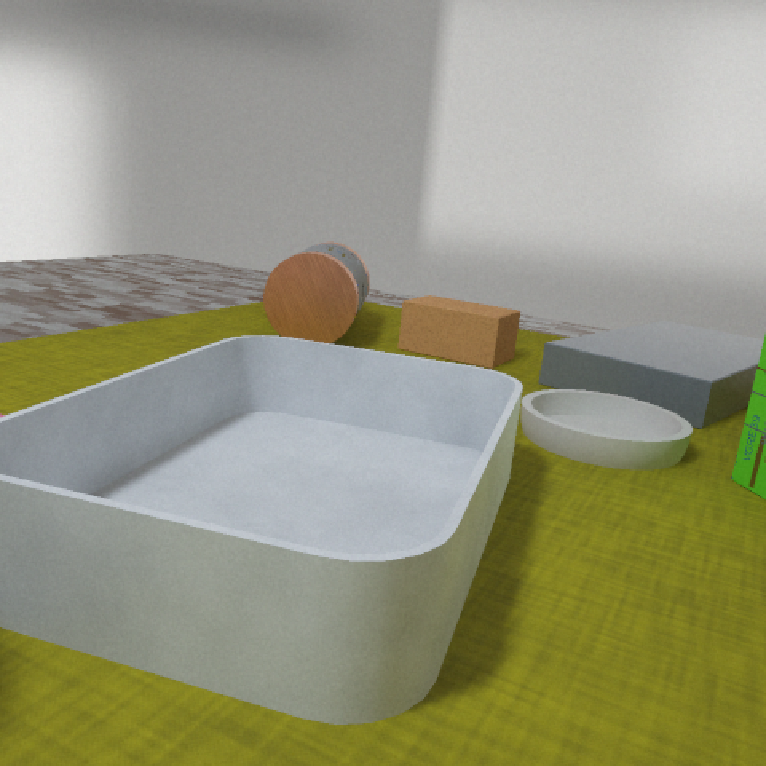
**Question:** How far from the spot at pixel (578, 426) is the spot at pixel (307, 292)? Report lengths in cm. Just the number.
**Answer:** 21.6

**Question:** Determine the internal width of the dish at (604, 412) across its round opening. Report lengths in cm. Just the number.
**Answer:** 7.4

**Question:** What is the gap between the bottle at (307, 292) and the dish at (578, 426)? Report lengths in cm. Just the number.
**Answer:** 16.0

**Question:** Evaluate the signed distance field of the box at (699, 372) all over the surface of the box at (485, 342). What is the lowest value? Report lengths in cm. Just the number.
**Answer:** 3.9

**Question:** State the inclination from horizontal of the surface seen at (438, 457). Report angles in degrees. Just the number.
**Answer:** 0

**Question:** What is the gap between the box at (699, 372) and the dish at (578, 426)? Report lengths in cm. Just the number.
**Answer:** 2.8

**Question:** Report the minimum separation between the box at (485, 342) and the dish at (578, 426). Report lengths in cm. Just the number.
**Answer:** 9.8

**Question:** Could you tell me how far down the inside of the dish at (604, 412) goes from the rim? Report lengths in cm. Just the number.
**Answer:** 1.3

